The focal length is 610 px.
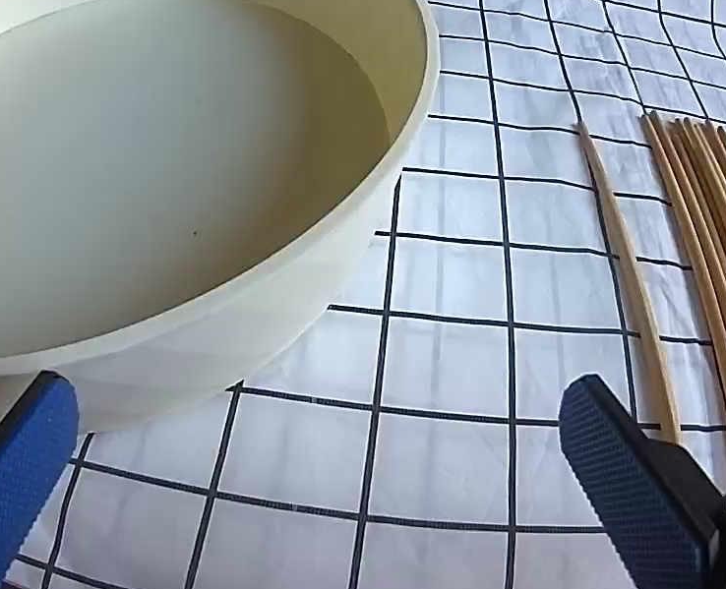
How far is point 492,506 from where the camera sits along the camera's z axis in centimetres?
18.4

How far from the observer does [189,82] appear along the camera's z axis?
0.260 meters

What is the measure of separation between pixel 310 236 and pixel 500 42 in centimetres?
25.4

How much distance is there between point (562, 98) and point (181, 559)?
11.28 inches

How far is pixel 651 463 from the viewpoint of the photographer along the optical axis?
81 millimetres

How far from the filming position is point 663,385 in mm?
206

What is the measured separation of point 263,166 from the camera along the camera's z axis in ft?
0.759

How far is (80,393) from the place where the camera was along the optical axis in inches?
5.32

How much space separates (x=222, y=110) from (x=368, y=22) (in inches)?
3.07

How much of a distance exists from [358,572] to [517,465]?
0.063 meters

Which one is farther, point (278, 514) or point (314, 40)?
point (314, 40)

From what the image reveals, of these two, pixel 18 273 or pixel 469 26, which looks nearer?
pixel 18 273

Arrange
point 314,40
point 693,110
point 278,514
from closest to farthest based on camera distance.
point 278,514 → point 314,40 → point 693,110

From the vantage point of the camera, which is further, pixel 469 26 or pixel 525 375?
pixel 469 26

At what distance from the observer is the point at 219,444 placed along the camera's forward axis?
19.1cm

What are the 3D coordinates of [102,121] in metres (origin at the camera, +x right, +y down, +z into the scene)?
(-0.116, -0.075, 0.242)

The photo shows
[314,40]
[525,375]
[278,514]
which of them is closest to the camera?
[278,514]

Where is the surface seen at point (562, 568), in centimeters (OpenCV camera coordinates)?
(6.4, 8.9, 17.2)

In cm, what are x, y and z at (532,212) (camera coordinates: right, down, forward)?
(7.5, -3.5, 25.7)

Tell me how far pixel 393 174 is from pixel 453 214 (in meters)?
0.099

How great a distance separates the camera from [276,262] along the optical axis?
0.448 feet

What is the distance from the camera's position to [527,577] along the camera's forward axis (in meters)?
0.170

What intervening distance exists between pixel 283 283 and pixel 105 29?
23.2cm
